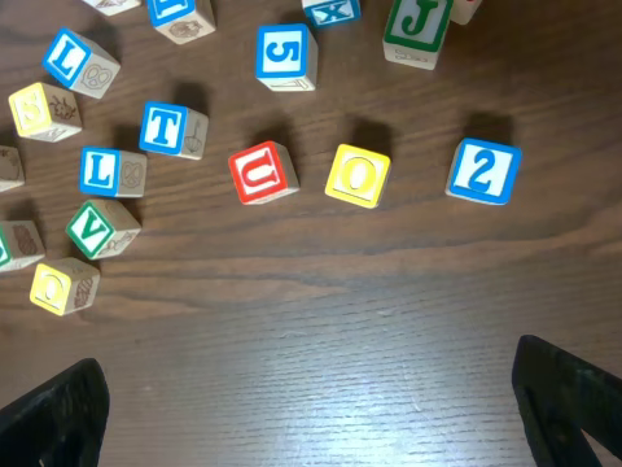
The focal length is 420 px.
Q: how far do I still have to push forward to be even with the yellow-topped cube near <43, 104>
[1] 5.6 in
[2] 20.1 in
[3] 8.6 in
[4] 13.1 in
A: 3
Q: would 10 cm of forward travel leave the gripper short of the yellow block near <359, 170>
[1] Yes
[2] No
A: 1
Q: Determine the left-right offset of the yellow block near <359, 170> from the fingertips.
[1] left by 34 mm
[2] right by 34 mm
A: 2
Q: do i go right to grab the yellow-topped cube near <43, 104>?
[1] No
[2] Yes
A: 1
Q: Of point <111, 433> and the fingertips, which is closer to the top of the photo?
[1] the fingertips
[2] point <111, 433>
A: 1
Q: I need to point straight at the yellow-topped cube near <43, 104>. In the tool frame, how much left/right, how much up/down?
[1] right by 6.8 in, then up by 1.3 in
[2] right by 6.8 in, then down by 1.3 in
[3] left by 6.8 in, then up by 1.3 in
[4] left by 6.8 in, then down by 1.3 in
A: 3
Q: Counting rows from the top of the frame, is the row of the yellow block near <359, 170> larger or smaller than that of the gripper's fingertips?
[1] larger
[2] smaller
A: 2
